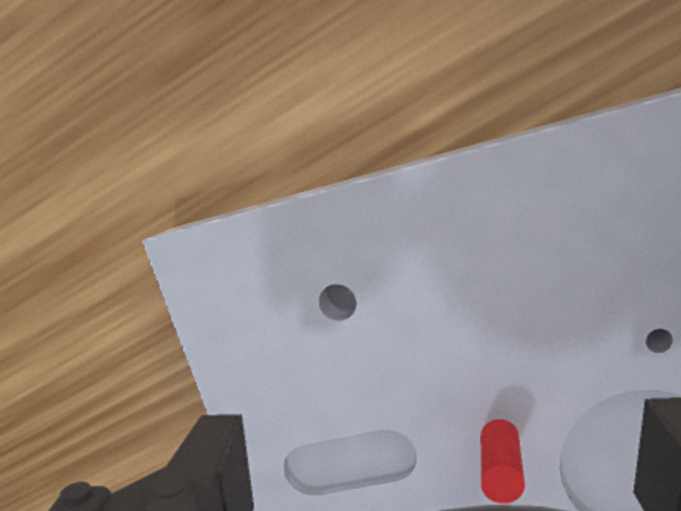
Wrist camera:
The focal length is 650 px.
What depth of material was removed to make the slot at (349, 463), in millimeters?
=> 3 mm.
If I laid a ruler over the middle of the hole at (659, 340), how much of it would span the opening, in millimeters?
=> 7 mm.
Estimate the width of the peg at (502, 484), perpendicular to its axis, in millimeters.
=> 11 mm.
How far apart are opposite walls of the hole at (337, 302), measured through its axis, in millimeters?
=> 11 mm.
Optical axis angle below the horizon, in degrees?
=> 73°.
